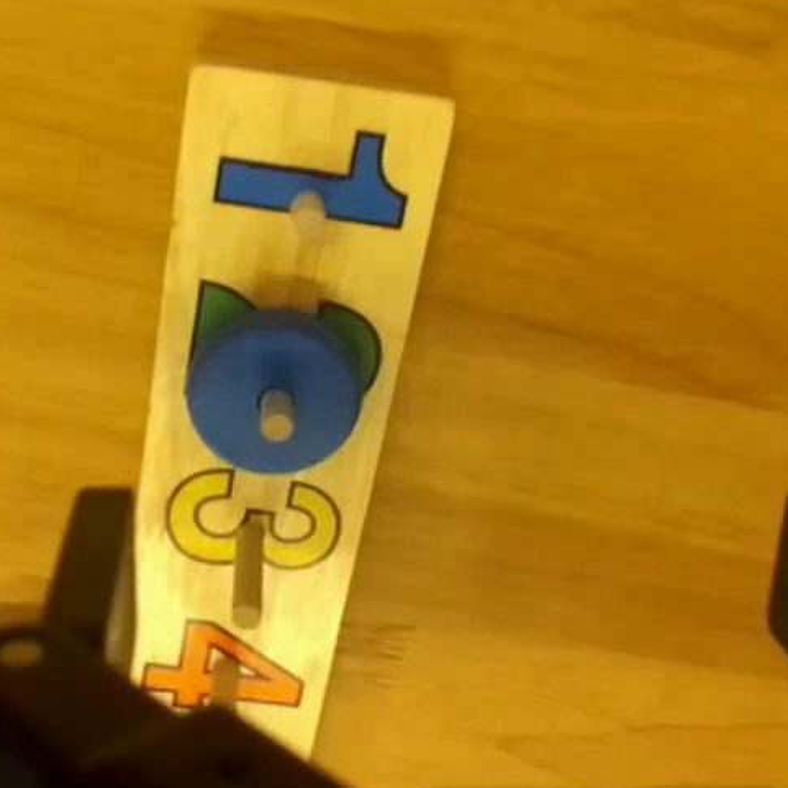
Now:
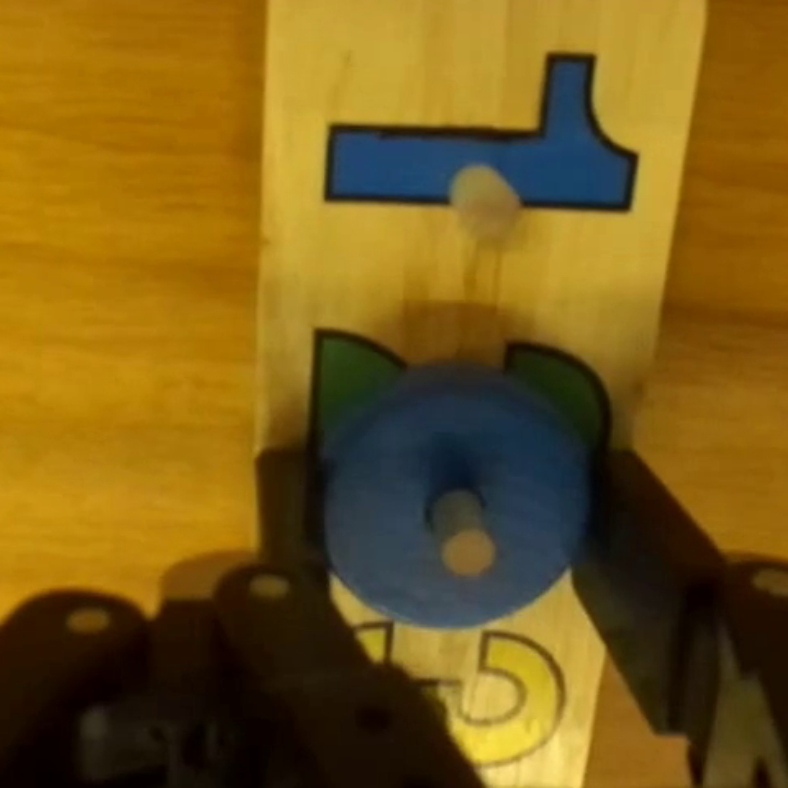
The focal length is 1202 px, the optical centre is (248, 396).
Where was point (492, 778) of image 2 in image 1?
[318, 591]
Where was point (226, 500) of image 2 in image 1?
[171, 391]
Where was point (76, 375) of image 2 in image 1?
[84, 297]
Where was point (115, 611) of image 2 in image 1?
on the gripper
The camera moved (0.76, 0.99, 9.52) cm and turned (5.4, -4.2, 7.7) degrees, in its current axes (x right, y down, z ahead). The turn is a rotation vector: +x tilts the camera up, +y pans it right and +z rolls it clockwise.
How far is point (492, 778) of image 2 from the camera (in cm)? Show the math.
Same point in image 1: (318, 591)
Lens distortion: small
Without the rotation = (318, 591) rotated by (-5.4, 4.2, -7.7) degrees = (443, 694)
Disparity in y = 694 - 778 = -84 px
Pixels from centre = 694 - 396 = 298 px
Depth = (focal length × move down - pixels from centre × move ahead) / disparity = (1202 × 0.99 - 298 × 9.52) / (-84) = (1189.98 - 2836.96) / (-84) = -1646.98 / (-84) = 19.6 cm
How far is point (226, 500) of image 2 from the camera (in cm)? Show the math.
Same point in image 1: (171, 391)
Lens distortion: small
Without the rotation = (171, 391) rotated by (-5.4, 4.2, -7.7) degrees = (267, 509)
Disparity in x = 267 - 226 = 41 px
Pixels from centre = 267 - 248 = 19 px
Depth = (focal length × move right - pixels from centre × move ahead) / disparity = (1202 × 0.76 - 19 × 9.52) / 41 = (913.52 - 180.88) / 41 = 732.64 / 41 = 17.9 cm
